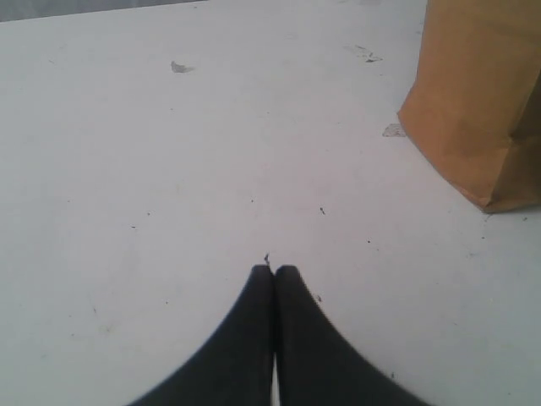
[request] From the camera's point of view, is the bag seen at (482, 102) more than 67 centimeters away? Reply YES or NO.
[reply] NO
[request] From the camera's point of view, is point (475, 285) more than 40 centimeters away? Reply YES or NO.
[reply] NO
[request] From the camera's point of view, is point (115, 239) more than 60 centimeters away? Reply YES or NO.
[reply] NO
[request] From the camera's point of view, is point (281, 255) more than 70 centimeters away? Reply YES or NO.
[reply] NO
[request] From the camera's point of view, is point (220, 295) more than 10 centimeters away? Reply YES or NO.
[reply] YES
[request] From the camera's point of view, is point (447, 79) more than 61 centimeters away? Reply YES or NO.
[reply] NO
